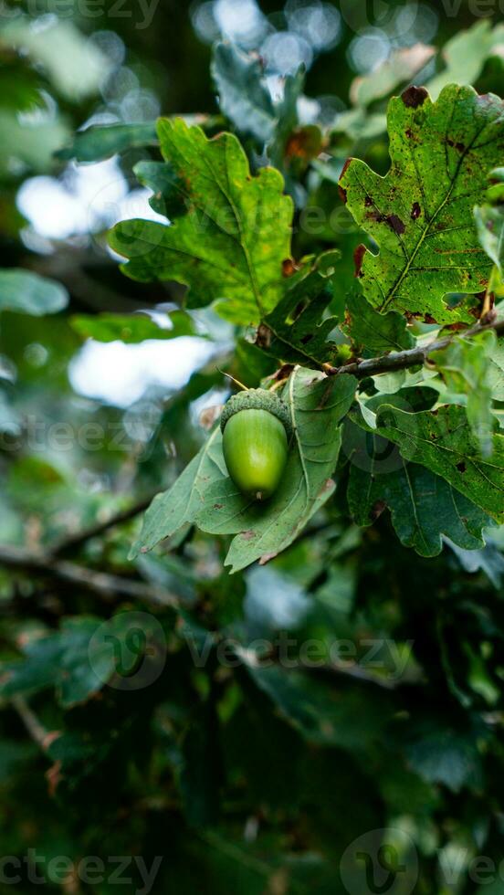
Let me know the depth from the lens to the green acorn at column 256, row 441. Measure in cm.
The depth is 23.9cm.
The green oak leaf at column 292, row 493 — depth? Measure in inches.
It's 9.6in away.
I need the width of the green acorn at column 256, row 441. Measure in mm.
Best guess: 15mm.
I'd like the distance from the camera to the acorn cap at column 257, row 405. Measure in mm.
247mm from the camera.
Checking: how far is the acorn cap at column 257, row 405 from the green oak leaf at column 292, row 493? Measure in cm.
The distance is about 2.2cm.
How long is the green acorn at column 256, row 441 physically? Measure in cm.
Roughly 2.5cm.
